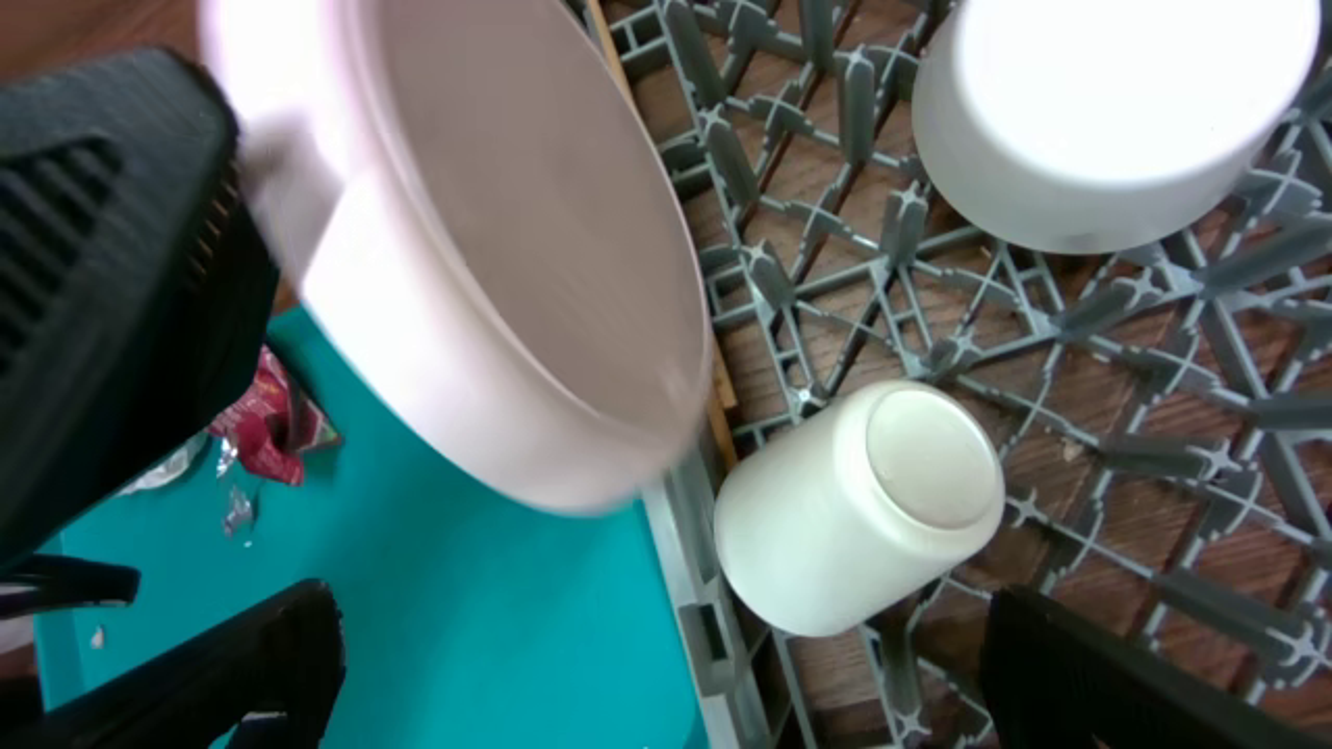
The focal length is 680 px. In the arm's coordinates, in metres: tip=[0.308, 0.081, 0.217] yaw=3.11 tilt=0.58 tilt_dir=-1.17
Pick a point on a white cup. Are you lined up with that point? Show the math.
White cup: pixel (862, 502)
Spot straight below the gripper: (764, 516)
Offset right in the picture ≈ 0.030 m
Offset up in the picture ≈ 0.006 m
Picture right, in the arm's axes = (cos(yaw), sin(yaw)) = (cos(3.11), sin(3.11)) = (-1.000, 0.032)
Picture up, in the arm's axes = (-sin(yaw), cos(yaw)) = (-0.032, -1.000)
Move = offset right * picture right + offset up * picture up = 0.030 * (-1.000, 0.032) + 0.006 * (-0.032, -1.000) = (-0.030, -0.005) m
New position = tip + move = (0.308, 0.081) + (-0.030, -0.005) = (0.278, 0.076) m
Length of the move = sqrt((-0.030)^2 + (-0.005)^2) = 0.030 m
Lined up (within 0.02 m)? 0.030 >= 0.02, so no
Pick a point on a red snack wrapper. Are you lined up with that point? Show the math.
Red snack wrapper: pixel (275, 425)
Spot straight below the gripper: (764, 516)
Offset right in the picture ≈ -0.271 m
Offset up in the picture ≈ 0.029 m
Picture right, in the arm's axes = (cos(yaw), sin(yaw)) = (cos(3.11), sin(3.11)) = (-1.000, 0.032)
Picture up, in the arm's axes = (-sin(yaw), cos(yaw)) = (-0.032, -1.000)
Move = offset right * picture right + offset up * picture up = -0.271 * (-1.000, 0.032) + 0.029 * (-0.032, -1.000) = (0.270, -0.038) m
New position = tip + move = (0.308, 0.081) + (0.270, -0.038) = (0.578, 0.043) m
Length of the move = sqrt(0.270^2 + (-0.038)^2) = 0.273 m
Lined up (within 0.02 m)? 0.273 >= 0.02, so no
